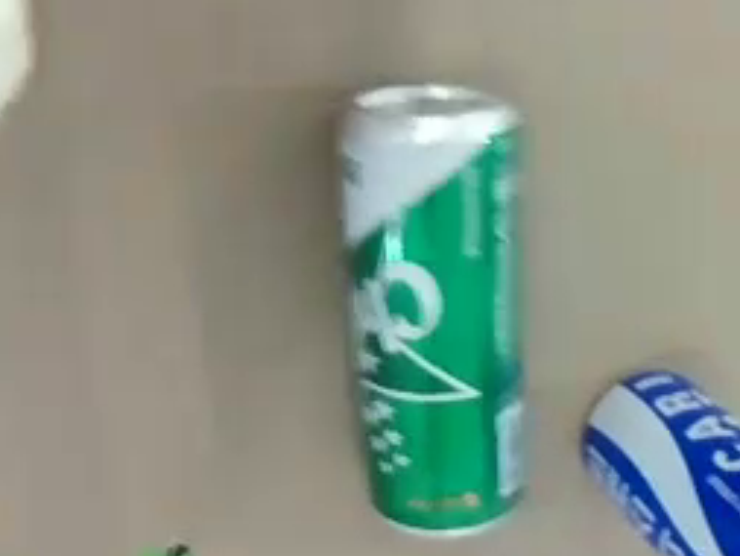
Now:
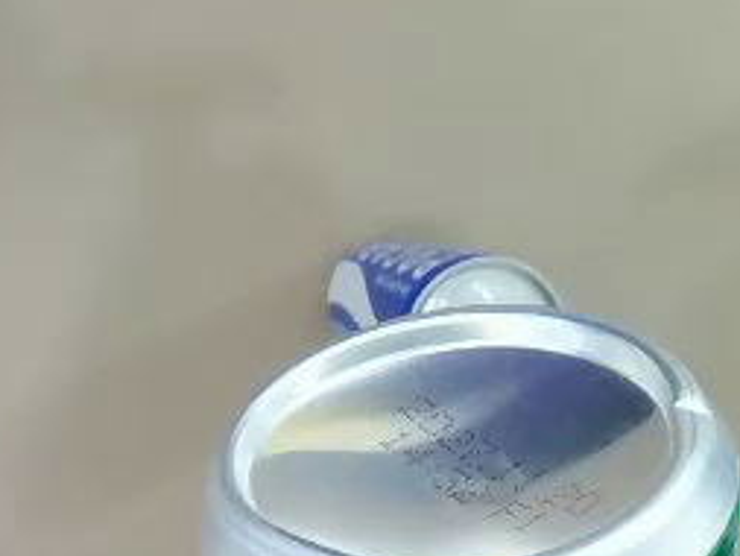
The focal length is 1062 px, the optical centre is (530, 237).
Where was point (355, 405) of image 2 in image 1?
moved
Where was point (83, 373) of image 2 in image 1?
[315, 427]
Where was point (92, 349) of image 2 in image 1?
[335, 406]
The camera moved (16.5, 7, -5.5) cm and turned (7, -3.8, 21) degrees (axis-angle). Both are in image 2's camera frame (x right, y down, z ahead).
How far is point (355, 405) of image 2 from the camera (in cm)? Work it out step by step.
Same point in image 1: it moved, so can't triangulate
Estimated depth ≈ 11.0 cm
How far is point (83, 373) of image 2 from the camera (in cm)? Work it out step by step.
Same point in image 1: (315, 427)
Lens distortion: too large to triangulate
Estimated depth ≈ 39.9 cm
